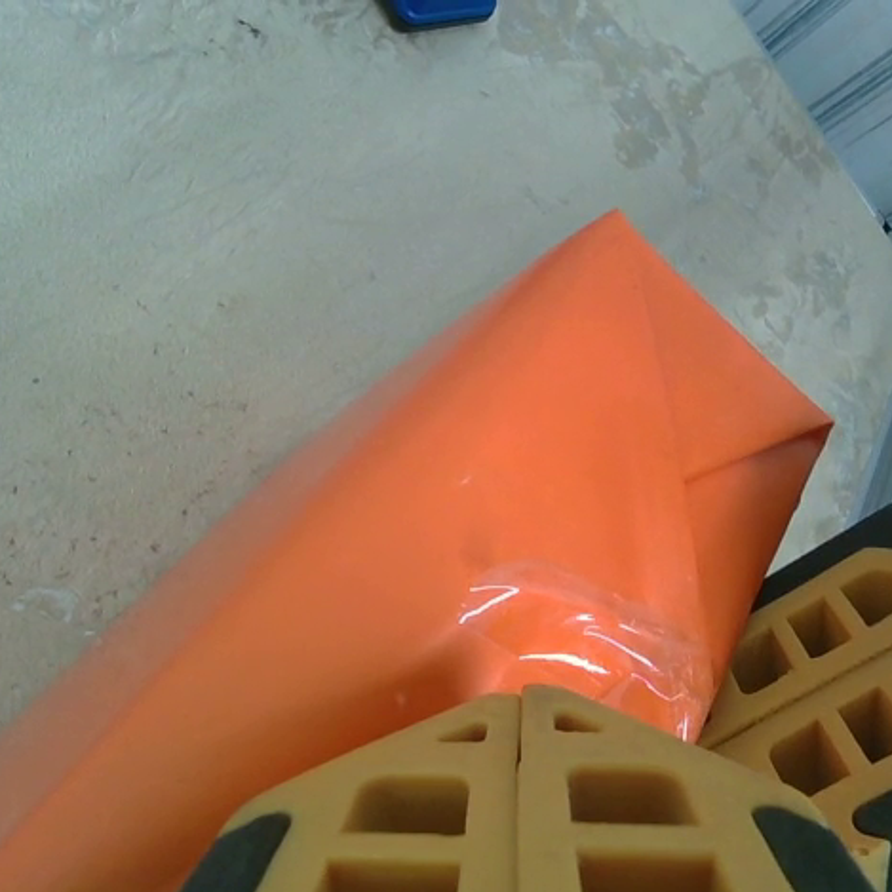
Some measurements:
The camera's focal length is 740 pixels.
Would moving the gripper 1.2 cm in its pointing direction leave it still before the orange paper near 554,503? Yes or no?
yes
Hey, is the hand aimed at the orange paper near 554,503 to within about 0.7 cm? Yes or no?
no
